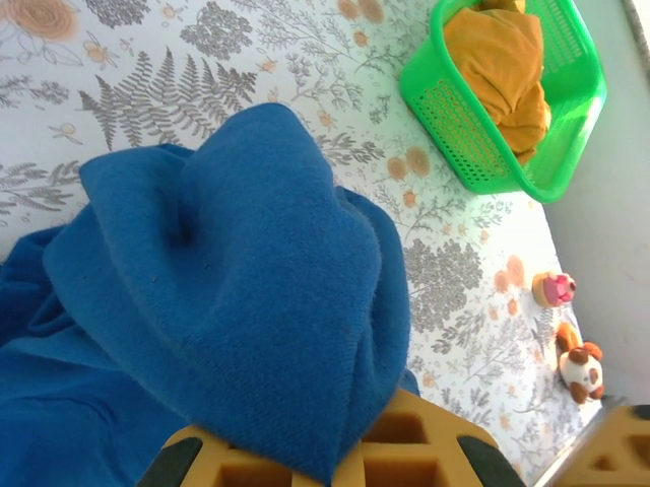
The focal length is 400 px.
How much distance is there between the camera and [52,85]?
0.29m

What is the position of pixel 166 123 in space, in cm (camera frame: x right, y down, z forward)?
(-12.9, -10.1, 33.2)

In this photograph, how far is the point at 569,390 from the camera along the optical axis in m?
0.57

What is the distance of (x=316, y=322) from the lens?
0.212 ft

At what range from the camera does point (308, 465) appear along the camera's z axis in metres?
0.06

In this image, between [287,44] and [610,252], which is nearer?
[287,44]

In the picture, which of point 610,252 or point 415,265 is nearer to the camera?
point 415,265

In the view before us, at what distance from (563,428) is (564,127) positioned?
0.43 m

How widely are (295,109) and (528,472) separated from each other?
0.52 meters

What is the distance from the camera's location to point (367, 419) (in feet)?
0.22

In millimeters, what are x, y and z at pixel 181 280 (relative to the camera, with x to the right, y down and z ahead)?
(-28, 7, 80)

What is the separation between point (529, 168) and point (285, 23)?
36.3 centimetres

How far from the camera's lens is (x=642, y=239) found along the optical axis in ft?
2.13

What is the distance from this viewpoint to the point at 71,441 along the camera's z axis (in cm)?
23.6

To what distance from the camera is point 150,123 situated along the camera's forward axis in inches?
12.79

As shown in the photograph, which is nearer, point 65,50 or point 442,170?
point 65,50

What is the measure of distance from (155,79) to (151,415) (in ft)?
0.86
